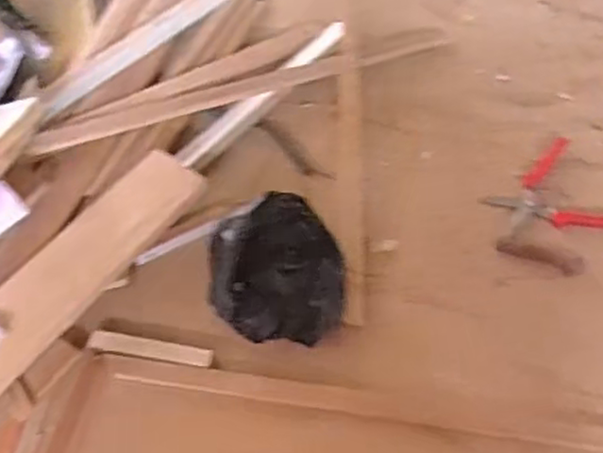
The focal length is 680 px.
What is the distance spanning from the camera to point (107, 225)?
2.720 feet

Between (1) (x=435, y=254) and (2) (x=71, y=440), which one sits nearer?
(2) (x=71, y=440)

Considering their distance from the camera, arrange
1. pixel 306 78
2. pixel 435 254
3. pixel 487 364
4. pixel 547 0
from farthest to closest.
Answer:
1. pixel 547 0
2. pixel 306 78
3. pixel 435 254
4. pixel 487 364

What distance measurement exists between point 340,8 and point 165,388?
0.65m

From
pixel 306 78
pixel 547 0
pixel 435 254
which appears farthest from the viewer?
pixel 547 0

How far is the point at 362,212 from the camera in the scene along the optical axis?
876mm

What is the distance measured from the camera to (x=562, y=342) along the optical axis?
0.76m

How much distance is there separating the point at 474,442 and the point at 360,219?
300 mm

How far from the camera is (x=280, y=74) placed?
3.388 feet

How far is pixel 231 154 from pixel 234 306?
275mm

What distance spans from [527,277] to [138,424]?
48.1 centimetres

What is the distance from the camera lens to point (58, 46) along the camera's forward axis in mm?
1061

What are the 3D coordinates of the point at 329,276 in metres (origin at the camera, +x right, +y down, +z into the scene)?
(0.033, 0.059, 0.803)

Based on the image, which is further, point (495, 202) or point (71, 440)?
point (495, 202)

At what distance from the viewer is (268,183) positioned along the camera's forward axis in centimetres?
94.4

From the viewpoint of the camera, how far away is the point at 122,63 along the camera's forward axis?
1047 mm

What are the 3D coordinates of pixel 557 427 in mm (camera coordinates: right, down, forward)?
(268, 211, 707)

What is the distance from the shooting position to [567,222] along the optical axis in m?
0.83

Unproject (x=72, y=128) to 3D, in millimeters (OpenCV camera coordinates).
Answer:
(-307, -131, 928)

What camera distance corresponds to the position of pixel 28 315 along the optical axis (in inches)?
29.70

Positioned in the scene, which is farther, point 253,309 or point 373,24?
point 373,24

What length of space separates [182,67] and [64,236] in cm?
36.3

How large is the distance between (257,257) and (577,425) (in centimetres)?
39.0
